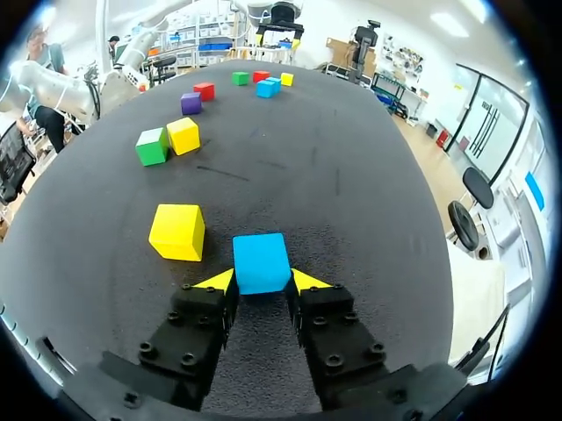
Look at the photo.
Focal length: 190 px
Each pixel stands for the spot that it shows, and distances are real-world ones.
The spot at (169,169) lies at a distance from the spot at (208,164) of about 0.043m.
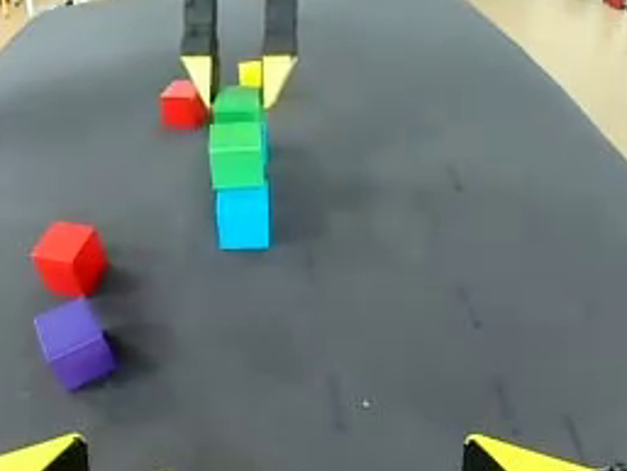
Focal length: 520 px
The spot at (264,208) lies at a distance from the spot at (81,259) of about 0.109m.
